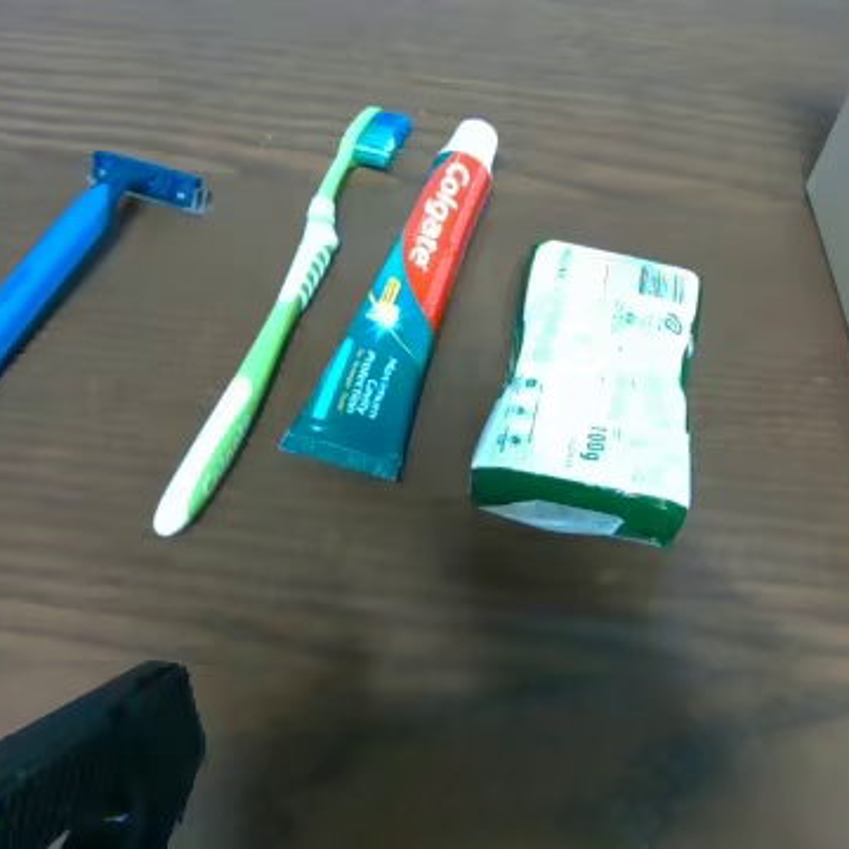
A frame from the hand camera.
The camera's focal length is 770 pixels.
Is the soap packet seen at (588,390) sitting left or right of the fingertips? Tell me briefly.
=> The soap packet seen at (588,390)? right.
Moving forward 2 inches along where it's aimed, does the hand stay short of the soap packet seen at (588,390)? Yes or no?
=> Yes
